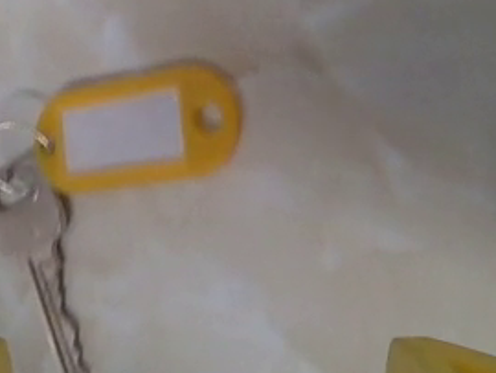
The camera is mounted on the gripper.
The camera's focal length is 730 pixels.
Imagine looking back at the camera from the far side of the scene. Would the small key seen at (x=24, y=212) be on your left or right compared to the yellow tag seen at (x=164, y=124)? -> Right.
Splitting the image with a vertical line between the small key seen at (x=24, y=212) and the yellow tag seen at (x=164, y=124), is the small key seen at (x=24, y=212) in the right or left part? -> Left.
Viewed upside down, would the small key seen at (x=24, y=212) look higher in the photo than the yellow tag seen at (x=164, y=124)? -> Yes.
